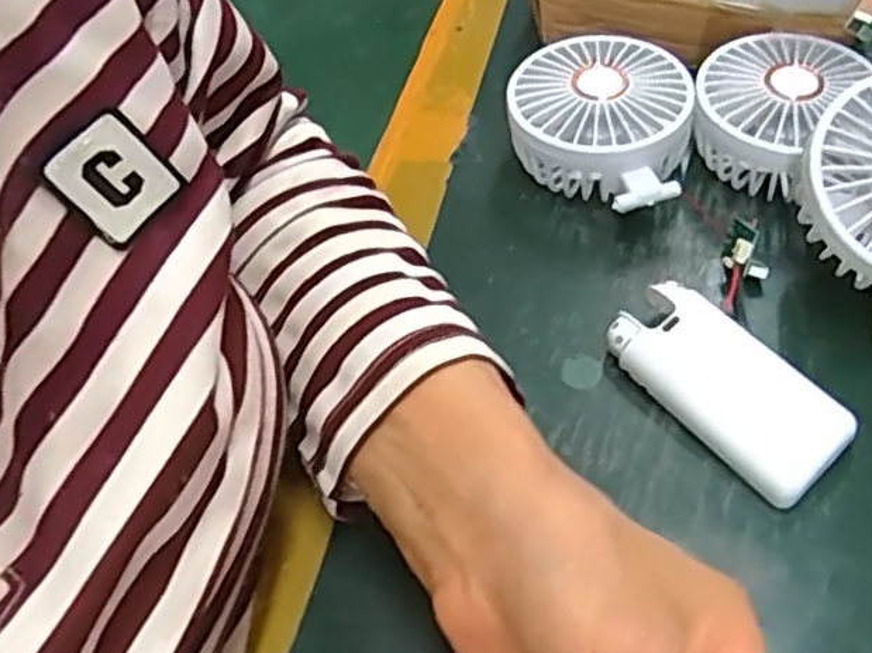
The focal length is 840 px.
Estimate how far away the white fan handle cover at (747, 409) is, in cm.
31.8
